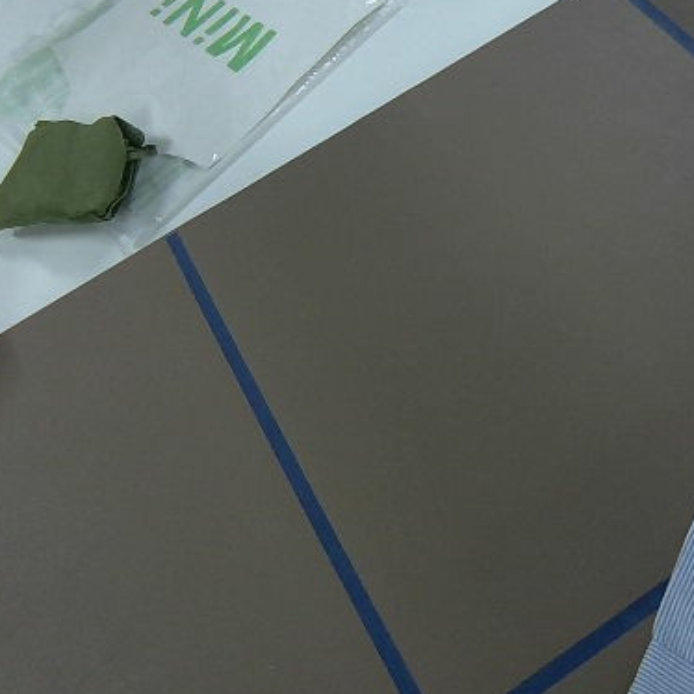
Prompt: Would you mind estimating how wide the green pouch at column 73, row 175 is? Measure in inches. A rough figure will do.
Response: Around 5in.

